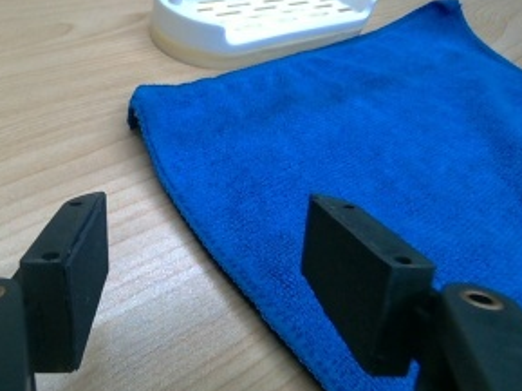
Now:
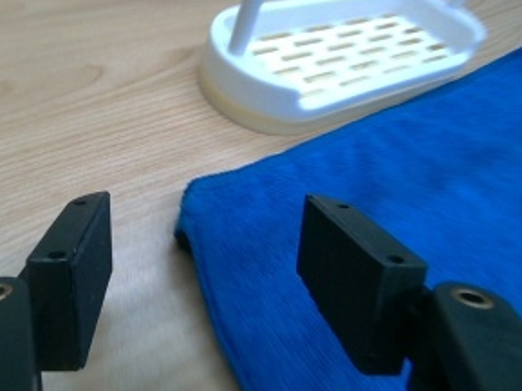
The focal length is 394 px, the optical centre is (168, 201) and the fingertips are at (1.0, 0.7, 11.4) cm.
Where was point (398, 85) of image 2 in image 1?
[312, 32]
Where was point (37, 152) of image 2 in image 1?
[20, 77]
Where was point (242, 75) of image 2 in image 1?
[180, 17]
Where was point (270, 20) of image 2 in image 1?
out of view
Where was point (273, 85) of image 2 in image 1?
[206, 24]
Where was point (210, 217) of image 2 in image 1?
[155, 111]
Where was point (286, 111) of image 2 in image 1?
[217, 45]
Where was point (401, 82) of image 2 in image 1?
[315, 29]
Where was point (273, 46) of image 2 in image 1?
[209, 6]
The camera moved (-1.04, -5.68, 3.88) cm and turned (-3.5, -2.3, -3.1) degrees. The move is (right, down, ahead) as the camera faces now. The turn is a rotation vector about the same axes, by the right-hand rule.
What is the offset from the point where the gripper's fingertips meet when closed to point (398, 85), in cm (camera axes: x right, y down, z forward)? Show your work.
Same point in image 1: (312, 32)
Lens distortion: small
With the camera's turn undone = (312, 32) rotated by (3.5, 2.3, 3.1) degrees = (345, 9)
Parallax in y = 9 - 85 = -76 px
Pixels from centre = 9 - 201 = -192 px
Depth = (focal length × move down - pixels from centre × move ahead) / parallax = (394 × (-5.68) - (-192) × 3.88) / (-76) = (-2237.92 - (-744.96)) / (-76) = -1492.96 / (-76) = 19.6 cm
Right of the camera = (x - centre x) × depth / focal length = (398 - 168) × 19.6 / 394 = 11.4 cm
Down from the camera = (y - centre y) × depth / focal length = (85 - 201) × 19.6 / 394 = -5.8 cm
Offset = (right, down, depth) - fingertips = (11.4, -5.8, 19.6) - (1.0, 0.7, 11.4) = (10.4, -6.5, 8.2) cm
If I closed now, would that point be between the fingertips? no
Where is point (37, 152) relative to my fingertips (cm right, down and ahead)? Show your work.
Same point in image 1: (20, 77)
Lens distortion: small
With the camera's turn undone = (20, 77) rotated by (3.5, 2.3, 3.1) degrees = (42, 44)
Parallax in y = 44 - 152 = -108 px
Pixels from centre = 44 - 201 = -157 px
Depth = (focal length × move down - pixels from centre × move ahead) / parallax = (394 × (-5.68) - (-157) × 3.88) / (-108) = (-2237.92 - (-609.16)) / (-108) = -1628.76 / (-108) = 15.1 cm
Right of the camera = (x - centre x) × depth / focal length = (37 - 168) × 15.1 / 394 = -5.0 cm
Down from the camera = (y - centre y) × depth / focal length = (152 - 201) × 15.1 / 394 = -1.9 cm
Offset = (right, down, depth) - fingertips = (-5.0, -1.9, 15.1) - (1.0, 0.7, 11.4) = (-6.0, -2.6, 3.7) cm
If I closed now, would that point be between the fingertips? no
